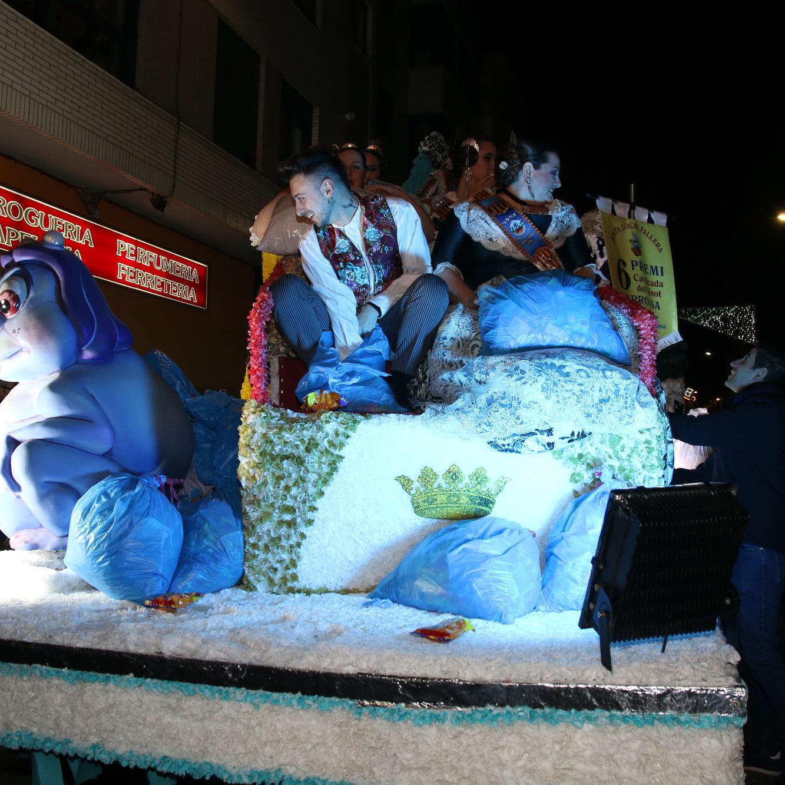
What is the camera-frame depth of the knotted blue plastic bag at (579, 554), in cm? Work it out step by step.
Edge pixels: (584, 493), (555, 612)
True size parallel to the image plane ≈ 36.3 cm
Size in pixels = √((584 − 555)² + (612 − 493)²) = 122 px
Focal length ≈ 800 px
Depth = focal length × true size / size in pixels = 800 × 36.3 / 122 = 238.0 cm
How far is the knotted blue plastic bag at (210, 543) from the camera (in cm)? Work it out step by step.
Edge pixels: (210, 492), (210, 592)
True size parallel to the image plane ≈ 34.3 cm
Size in pixels = 592 − 492 = 100 px
Depth = focal length × true size / size in pixels = 800 × 34.3 / 100 = 274.4 cm
